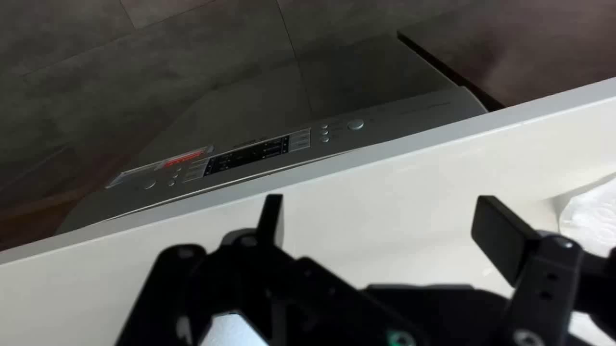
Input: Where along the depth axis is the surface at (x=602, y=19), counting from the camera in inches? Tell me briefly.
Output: The depth of the surface at (x=602, y=19) is 20.1 inches.
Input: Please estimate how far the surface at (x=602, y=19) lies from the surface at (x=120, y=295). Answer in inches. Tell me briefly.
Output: Going straight from the surface at (x=602, y=19) to the surface at (x=120, y=295) covers 30.6 inches.
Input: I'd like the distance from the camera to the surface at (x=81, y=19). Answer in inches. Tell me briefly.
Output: Seen from the camera, the surface at (x=81, y=19) lies at a depth of 42.1 inches.
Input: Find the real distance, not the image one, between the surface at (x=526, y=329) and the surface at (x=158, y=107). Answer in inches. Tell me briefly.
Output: The Euclidean distance from the surface at (x=526, y=329) to the surface at (x=158, y=107) measures 50.1 inches.
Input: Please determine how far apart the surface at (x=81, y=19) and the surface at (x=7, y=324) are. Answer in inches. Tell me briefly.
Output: Straight-line distance, the surface at (x=81, y=19) to the surface at (x=7, y=324): 36.5 inches.
